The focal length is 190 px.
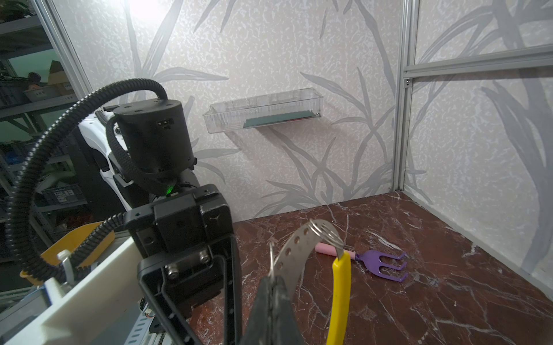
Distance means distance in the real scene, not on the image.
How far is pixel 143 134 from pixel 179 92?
0.575 metres

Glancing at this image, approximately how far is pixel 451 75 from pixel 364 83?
0.222 m

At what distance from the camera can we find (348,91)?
0.669m

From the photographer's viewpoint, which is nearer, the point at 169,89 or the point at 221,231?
the point at 221,231

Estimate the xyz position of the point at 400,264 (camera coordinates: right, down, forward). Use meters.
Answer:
(0.315, 0.204, 0.465)

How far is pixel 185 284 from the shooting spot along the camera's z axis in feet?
0.432

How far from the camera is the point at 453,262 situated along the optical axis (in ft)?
1.464

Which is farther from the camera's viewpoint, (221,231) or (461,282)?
(461,282)

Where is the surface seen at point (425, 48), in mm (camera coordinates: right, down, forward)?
(455, -344, 565)

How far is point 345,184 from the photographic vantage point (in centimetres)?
78.8

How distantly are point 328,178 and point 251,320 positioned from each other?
2.466ft

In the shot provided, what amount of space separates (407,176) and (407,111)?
22.5cm

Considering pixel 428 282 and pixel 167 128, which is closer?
pixel 167 128

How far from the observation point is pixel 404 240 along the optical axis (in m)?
0.526

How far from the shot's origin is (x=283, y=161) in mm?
746

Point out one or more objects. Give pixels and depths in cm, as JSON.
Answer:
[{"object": "yellow sleeve", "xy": [339, 295], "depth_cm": 12.0}]

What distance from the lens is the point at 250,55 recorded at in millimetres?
620

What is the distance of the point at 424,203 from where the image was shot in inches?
26.01
